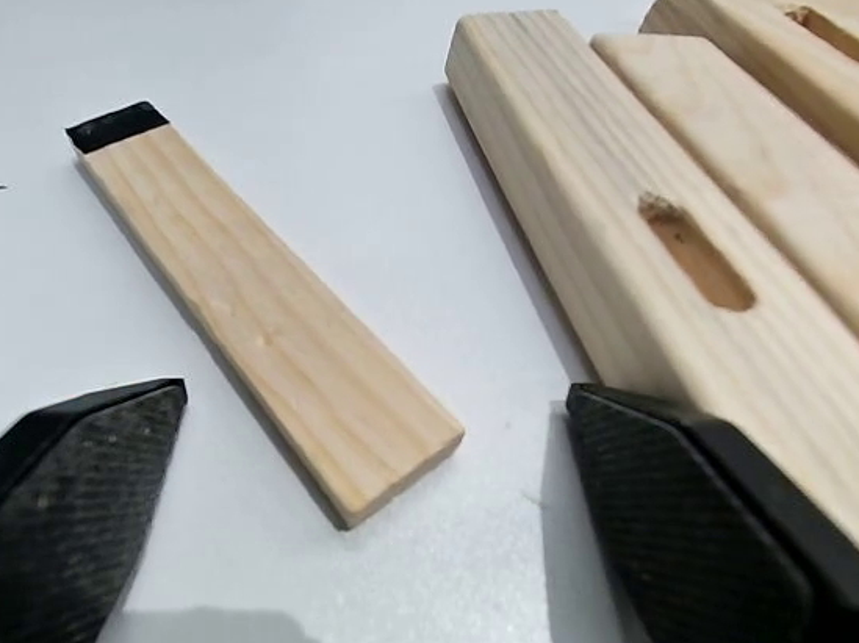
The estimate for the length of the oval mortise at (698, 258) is 3cm.
